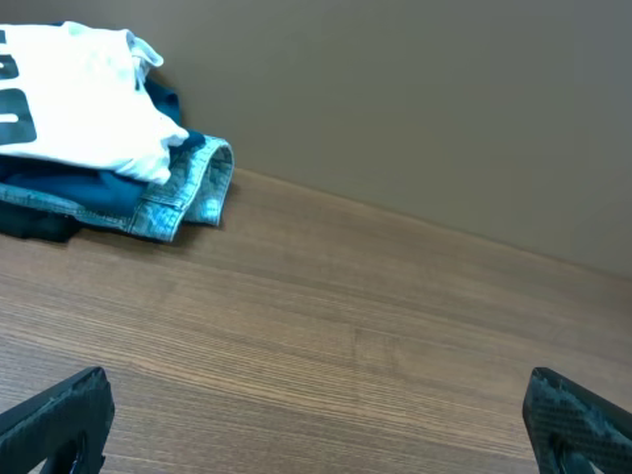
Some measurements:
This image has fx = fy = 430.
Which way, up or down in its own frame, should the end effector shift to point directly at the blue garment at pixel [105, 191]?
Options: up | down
down
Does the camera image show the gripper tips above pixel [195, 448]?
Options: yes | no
yes
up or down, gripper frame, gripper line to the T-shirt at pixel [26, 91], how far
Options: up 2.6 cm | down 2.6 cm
up 2.6 cm
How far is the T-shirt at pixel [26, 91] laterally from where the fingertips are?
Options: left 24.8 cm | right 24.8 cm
left 24.8 cm
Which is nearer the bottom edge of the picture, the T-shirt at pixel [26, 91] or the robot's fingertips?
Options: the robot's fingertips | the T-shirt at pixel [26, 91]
the robot's fingertips
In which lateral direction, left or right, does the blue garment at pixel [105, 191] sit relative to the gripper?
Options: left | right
left
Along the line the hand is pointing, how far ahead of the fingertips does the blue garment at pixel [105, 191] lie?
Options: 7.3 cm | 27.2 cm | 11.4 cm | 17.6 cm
27.2 cm
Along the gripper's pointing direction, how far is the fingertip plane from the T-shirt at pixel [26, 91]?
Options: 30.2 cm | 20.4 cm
30.2 cm
